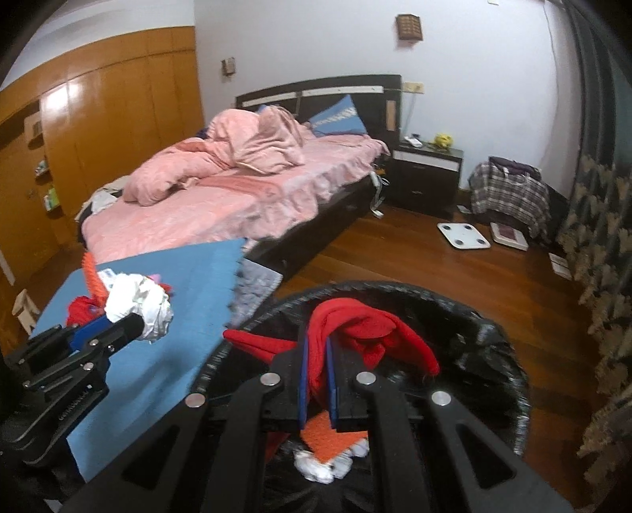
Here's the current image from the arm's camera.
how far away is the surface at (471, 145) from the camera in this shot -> ~1.450 metres
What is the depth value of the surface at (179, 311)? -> ~0.323 metres
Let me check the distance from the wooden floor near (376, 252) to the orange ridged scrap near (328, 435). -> ~1.130 metres
